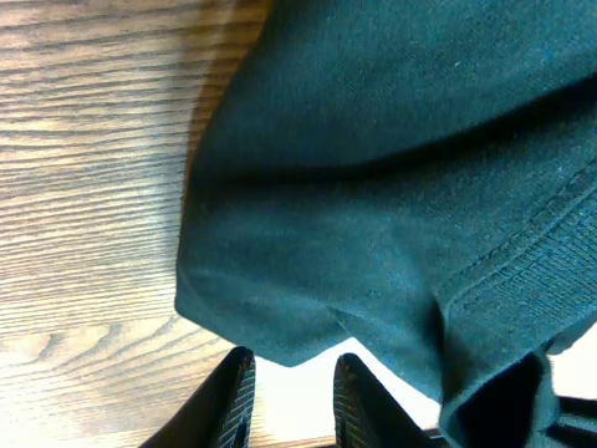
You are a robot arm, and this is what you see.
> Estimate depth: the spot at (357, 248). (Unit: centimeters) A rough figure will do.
About 16 cm
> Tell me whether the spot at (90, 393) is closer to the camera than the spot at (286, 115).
No
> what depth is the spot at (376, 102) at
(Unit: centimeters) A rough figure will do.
About 12 cm
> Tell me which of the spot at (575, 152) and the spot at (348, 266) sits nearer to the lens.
The spot at (575, 152)
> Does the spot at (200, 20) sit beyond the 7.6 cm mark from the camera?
Yes
